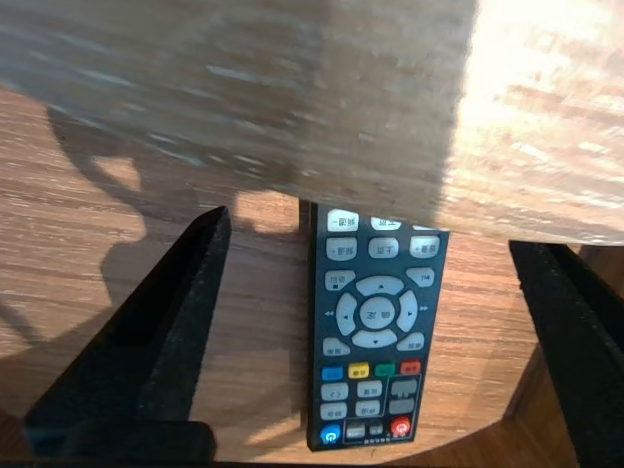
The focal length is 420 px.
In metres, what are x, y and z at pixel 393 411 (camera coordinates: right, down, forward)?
(0.034, 0.074, 0.173)

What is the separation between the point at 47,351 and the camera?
16.8 centimetres

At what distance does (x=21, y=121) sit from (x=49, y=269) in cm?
5.2

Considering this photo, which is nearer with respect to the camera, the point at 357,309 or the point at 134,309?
the point at 134,309

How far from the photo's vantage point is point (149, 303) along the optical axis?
88 mm

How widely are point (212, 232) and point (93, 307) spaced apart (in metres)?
0.083

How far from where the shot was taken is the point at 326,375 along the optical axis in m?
0.163

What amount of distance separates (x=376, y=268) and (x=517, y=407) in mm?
117

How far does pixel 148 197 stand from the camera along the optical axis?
152mm

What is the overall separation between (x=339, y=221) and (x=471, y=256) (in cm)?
6.7

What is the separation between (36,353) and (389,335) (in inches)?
5.33

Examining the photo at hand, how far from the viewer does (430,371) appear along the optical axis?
18.8cm

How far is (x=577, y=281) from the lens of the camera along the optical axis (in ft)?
0.291

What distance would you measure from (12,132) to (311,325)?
0.118 meters

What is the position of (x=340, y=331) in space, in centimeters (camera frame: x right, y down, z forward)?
(1.1, 3.6, 15.7)

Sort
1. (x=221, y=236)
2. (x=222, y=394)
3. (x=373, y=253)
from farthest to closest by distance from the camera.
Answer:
(x=222, y=394), (x=373, y=253), (x=221, y=236)

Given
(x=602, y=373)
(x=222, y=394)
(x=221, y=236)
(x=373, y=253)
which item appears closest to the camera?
(x=602, y=373)

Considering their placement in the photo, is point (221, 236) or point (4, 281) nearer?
point (221, 236)

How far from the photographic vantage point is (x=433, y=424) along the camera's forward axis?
0.198 meters

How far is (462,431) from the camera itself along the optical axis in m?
0.201

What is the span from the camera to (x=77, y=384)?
0.231 feet

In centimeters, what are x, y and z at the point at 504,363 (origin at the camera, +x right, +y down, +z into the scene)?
(9.1, 6.1, 19.2)
